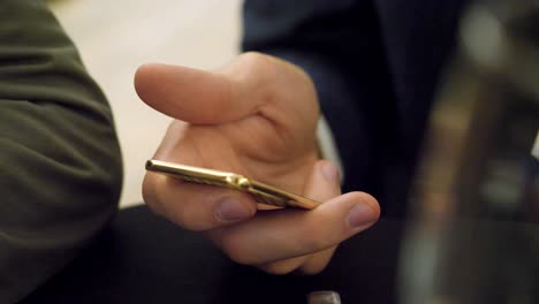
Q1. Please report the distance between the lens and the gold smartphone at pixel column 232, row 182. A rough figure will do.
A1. 32 cm.

